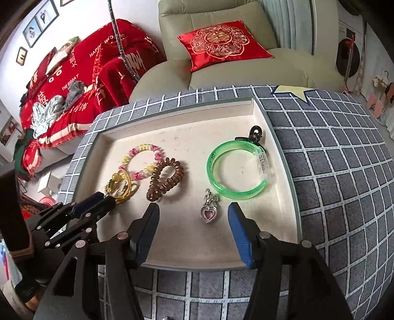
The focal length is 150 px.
Pixel (183, 104) vs the pink stone located at (210, 213): is the first one farther from the camera?

yes

camera to the shallow cream tray located at (276, 157) distance pls

15.3 cm

Find which of pixel (161, 136) and pixel (179, 65) lies farther from the camera.

pixel (179, 65)

Between pixel (298, 170) and pixel (189, 137), which is further from where the shot was taken?

pixel (189, 137)

What's the straight distance from the pink stone located at (210, 213) over to the shallow cream tray located at (276, 157)?

9.7 cm

Could you estimate how far pixel (299, 182) is from the camera?

14.9 cm

Tell me the distance from the camera to pixel (218, 167).

18.6 cm

